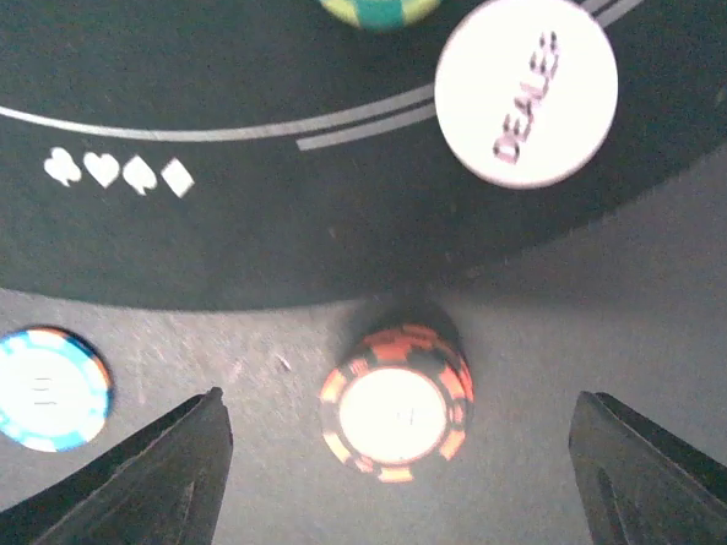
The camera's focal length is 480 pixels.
[request] To tow the white dealer disc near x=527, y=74 over to the blue-white chip near x=55, y=385, which way should the robot drag it, right or left?
A. left
B. right
[reply] A.
[request] With image rows numbered from the top starting at zero, is the row number of the white dealer disc smaller than that of the blue-white chip near x=55, y=385?
A. no
B. yes
[reply] B.
[request] If the blue-white chip near x=55, y=385 started tipping sideways toward the white dealer disc, which side of the blue-white chip near x=55, y=385, right or left as the camera sees it, would need a brace?
A. right
B. left
[reply] A.
